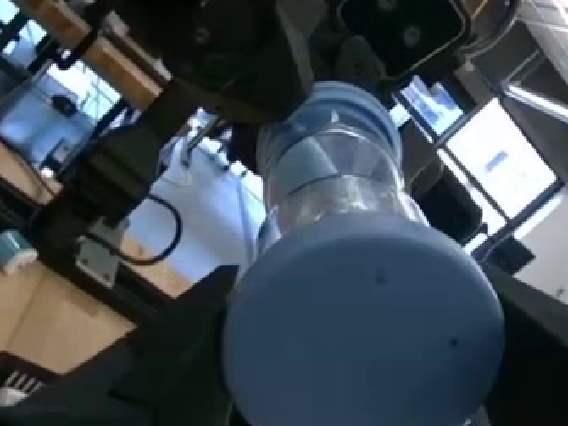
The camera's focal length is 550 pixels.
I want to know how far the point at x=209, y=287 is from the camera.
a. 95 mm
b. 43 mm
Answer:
a. 95 mm
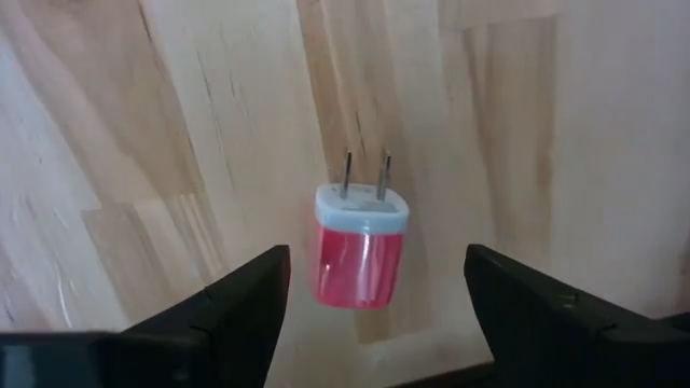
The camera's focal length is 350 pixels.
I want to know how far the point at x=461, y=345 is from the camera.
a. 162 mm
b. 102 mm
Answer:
a. 162 mm
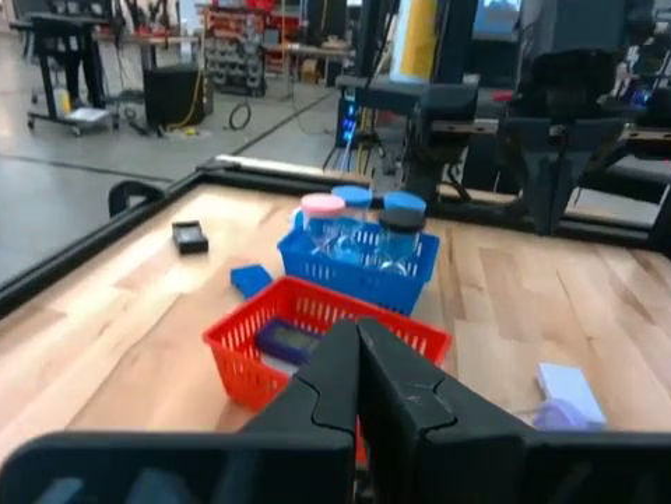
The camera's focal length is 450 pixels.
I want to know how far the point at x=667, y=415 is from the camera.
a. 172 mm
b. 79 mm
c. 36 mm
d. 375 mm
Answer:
d. 375 mm
